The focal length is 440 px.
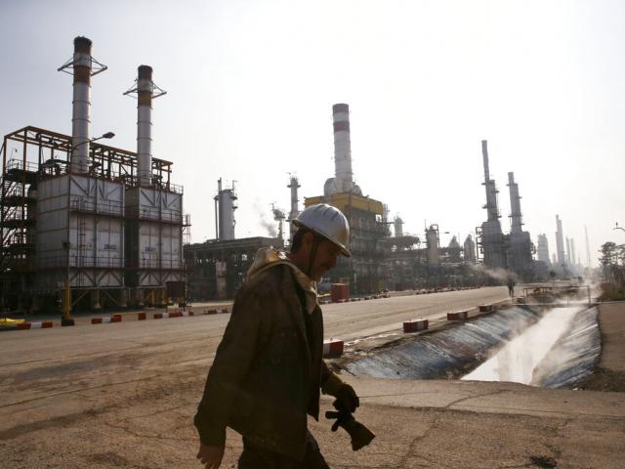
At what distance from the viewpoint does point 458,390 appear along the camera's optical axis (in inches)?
265

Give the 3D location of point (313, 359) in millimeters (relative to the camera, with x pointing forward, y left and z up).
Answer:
(2252, -8, -638)

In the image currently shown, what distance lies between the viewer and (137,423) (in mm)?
5098

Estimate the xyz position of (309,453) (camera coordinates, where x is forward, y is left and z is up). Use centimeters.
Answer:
(212, 2, -106)

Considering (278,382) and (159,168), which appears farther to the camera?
(159,168)

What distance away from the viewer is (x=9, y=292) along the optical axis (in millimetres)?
31828

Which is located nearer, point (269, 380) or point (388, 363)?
point (269, 380)

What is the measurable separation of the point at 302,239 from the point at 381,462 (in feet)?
8.33

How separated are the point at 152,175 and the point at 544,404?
37.9 meters

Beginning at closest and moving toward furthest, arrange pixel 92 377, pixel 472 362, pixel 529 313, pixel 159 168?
pixel 92 377, pixel 472 362, pixel 529 313, pixel 159 168

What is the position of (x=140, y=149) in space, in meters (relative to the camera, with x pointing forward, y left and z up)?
(37.78, 14.81, 7.34)

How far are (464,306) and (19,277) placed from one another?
3075 centimetres

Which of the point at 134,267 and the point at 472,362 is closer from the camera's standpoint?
the point at 472,362

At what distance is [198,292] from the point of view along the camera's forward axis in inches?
2222

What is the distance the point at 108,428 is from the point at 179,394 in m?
1.59

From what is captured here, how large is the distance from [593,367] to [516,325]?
512 inches

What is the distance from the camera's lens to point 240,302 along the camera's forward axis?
2.02 m

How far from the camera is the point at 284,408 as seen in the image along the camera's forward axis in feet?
6.35

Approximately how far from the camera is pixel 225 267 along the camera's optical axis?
56.2m

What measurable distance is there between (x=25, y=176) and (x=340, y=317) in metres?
26.4

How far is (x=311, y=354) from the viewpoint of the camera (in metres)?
2.21

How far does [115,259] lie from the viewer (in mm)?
32281

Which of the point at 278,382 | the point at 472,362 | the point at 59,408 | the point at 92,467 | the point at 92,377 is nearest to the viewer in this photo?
the point at 278,382
